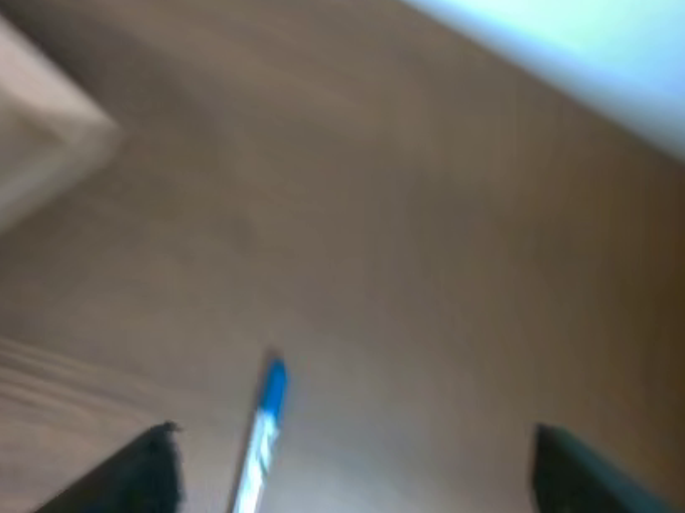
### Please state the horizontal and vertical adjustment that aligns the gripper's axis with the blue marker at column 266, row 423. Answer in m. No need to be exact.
Left 0.07 m; down 0.21 m

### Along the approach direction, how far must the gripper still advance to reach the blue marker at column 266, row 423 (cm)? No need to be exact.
24 cm

